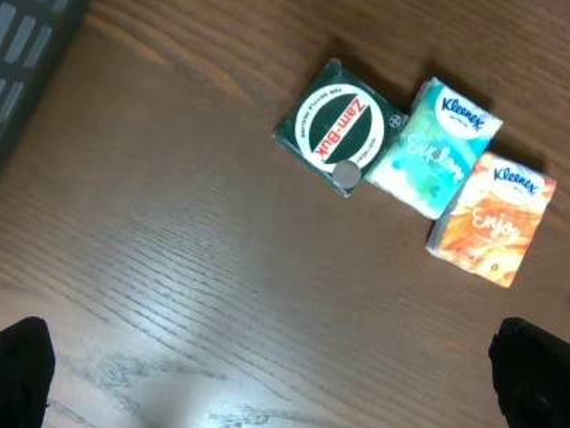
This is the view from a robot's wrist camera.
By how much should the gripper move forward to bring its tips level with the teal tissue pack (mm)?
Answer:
185 mm.
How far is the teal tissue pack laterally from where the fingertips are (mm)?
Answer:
Right: 95 mm.
